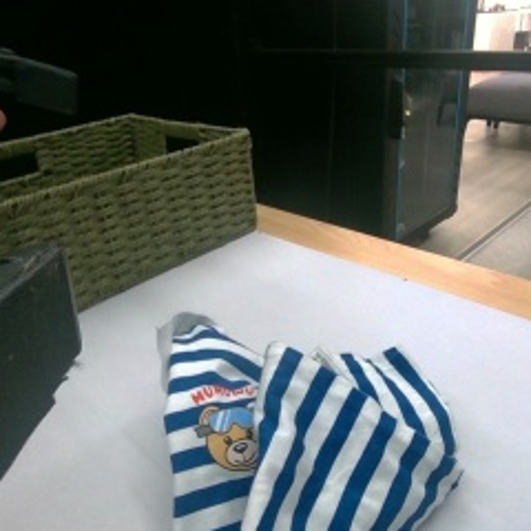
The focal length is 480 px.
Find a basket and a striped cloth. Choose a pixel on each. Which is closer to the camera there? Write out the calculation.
Basket: pixel (127, 186), depth: about 44.7 cm
Striped cloth: pixel (350, 467), depth: about 22.7 cm
Comparison: 22.7 < 44.7
Answer: striped cloth
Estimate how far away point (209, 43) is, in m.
1.189
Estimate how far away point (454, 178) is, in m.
2.122
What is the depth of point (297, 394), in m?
0.234
